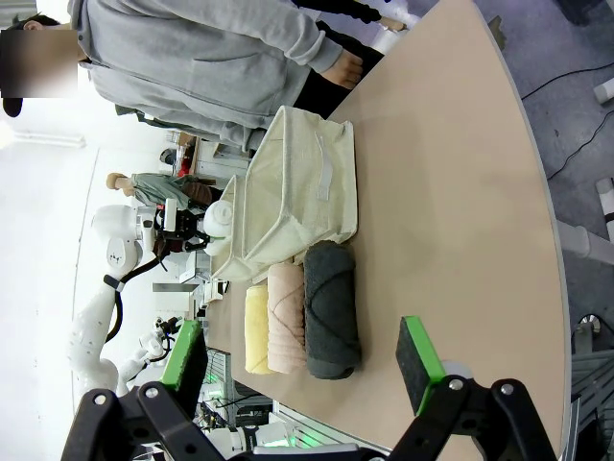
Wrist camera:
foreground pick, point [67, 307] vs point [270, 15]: point [270, 15]
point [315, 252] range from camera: 53.4 centimeters
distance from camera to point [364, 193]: 54.9 centimeters
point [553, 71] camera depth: 98.6 centimeters
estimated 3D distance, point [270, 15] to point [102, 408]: 62.4 centimeters
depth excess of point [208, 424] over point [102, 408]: 211.0 centimeters
